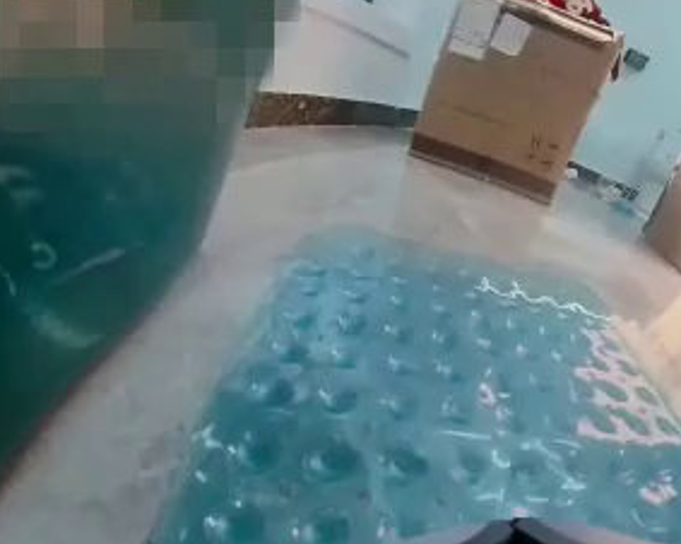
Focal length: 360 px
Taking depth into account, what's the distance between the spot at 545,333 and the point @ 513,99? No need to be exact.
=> 841mm
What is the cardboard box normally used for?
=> Storing or shipping things
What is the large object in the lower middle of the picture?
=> It is a shiny, see-through blue sheet or mat covered in rounded bumps.
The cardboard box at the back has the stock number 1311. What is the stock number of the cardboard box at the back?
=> 1311
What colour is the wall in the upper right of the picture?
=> The wall is light blue.
